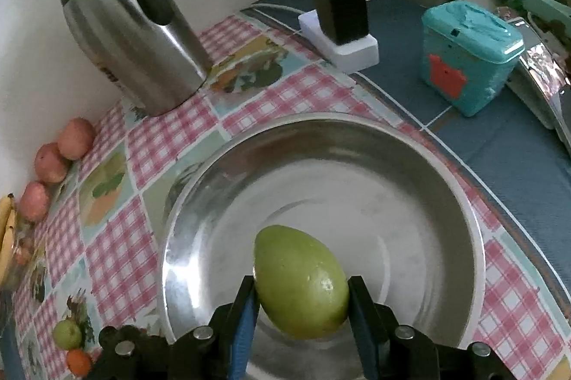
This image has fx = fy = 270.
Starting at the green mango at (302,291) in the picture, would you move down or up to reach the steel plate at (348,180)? up
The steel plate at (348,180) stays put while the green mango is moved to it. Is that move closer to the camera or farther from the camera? farther
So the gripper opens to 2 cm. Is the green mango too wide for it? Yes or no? yes
